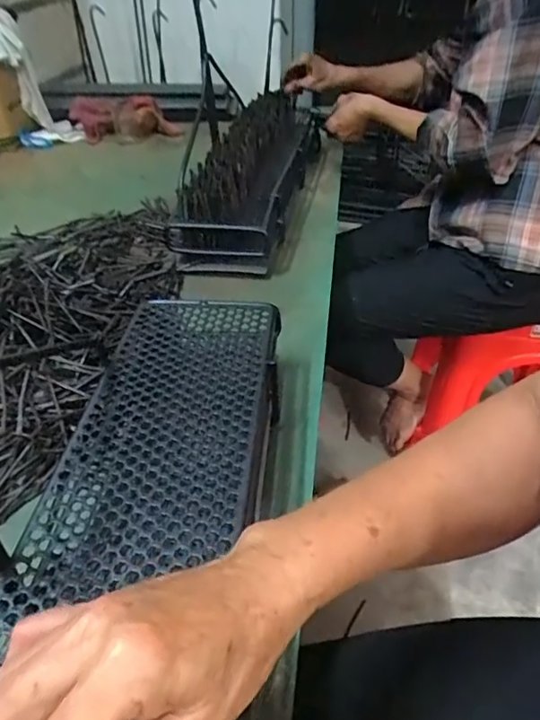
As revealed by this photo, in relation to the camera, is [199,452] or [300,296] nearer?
[199,452]

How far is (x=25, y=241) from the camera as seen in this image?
872mm

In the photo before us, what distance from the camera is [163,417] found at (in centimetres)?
41.8

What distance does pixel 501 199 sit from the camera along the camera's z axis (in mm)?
822

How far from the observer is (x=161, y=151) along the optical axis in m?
1.330

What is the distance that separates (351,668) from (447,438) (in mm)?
207

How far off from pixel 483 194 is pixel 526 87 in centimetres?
16.3

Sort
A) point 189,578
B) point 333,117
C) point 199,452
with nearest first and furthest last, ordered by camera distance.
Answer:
1. point 189,578
2. point 199,452
3. point 333,117

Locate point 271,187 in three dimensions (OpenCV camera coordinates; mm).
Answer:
(2, -293, 894)

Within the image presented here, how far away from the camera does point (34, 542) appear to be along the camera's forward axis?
334 mm

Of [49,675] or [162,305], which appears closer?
[49,675]

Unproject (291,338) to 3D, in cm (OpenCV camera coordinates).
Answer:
(2.5, -2.5, 63.3)

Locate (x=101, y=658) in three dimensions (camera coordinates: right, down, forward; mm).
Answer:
(-58, 102, 180)

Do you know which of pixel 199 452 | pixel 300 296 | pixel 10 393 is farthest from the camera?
pixel 300 296

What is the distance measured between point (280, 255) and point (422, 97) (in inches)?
25.13

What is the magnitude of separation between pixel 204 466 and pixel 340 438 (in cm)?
97.7

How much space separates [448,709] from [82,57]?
220.0 cm

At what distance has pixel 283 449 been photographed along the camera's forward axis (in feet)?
1.657

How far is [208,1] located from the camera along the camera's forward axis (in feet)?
5.834

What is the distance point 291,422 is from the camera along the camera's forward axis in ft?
1.757

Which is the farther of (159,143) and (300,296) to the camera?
(159,143)

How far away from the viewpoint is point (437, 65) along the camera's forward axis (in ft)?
3.483

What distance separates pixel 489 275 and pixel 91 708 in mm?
793
